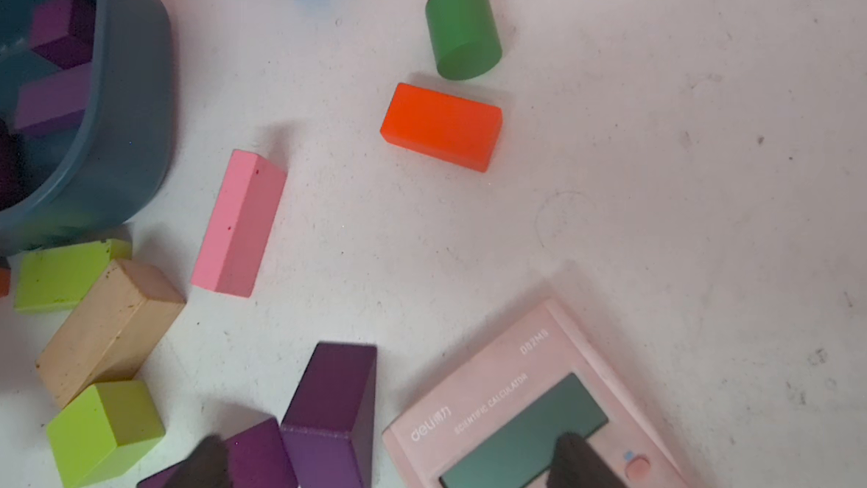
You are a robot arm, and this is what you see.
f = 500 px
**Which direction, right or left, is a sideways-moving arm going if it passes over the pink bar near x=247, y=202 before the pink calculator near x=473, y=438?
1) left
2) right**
2)

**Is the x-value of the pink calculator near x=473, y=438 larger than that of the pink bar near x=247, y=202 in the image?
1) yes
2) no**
1)

